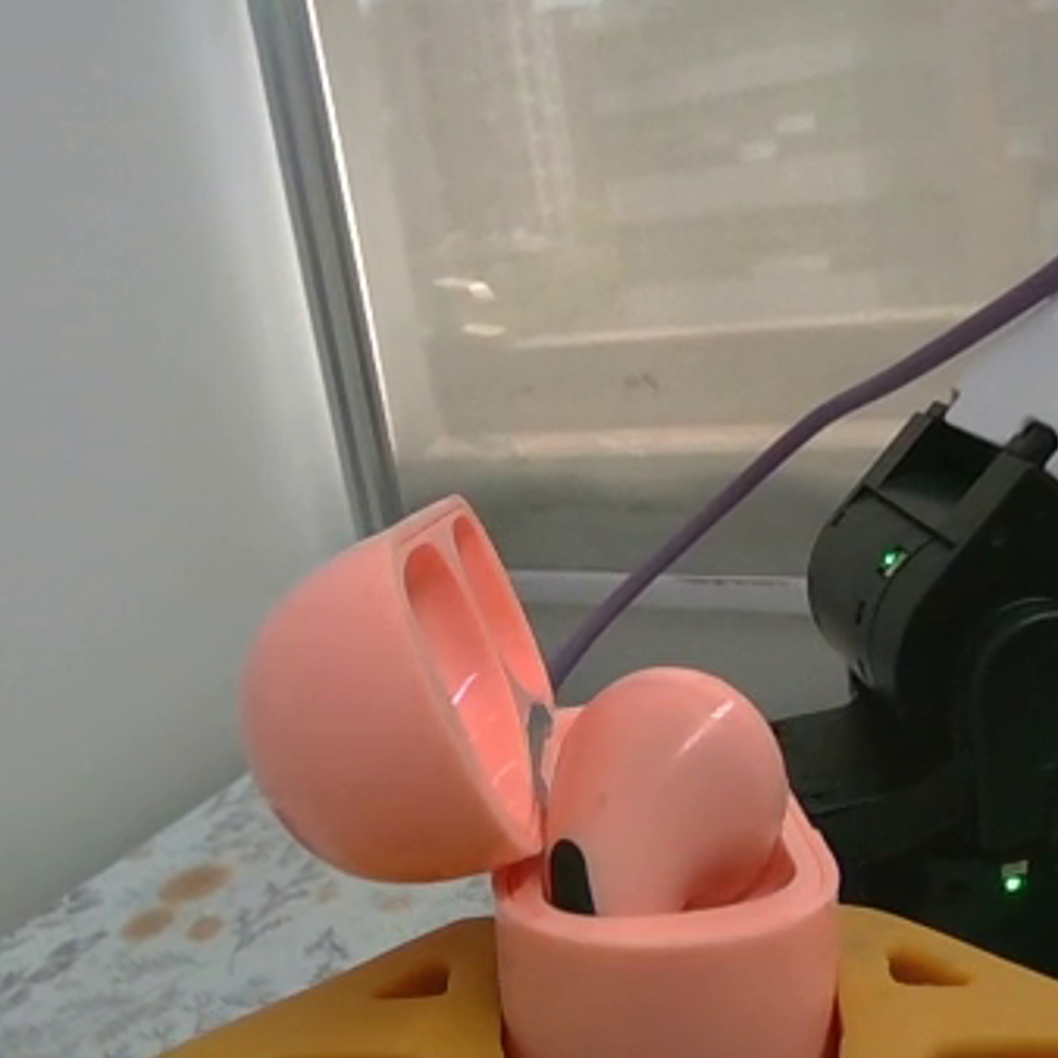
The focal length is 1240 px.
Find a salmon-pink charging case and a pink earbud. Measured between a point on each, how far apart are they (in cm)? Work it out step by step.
Salmon-pink charging case: at (671, 1034), depth ~ 6.7 cm
Pink earbud: at (665, 768), depth ~ 7.6 cm
Gap across the image ~ 1.3 cm
Depth gap = 7.6 - 6.7 = 0.9 cm
Distance = sqrt(gap across the image**2 + depth gap**2) = sqrt(1.3**2 + 0.9**2) = 1.6 cm
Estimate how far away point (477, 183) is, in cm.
90.7
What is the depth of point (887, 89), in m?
0.772
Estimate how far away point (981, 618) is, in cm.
27.6
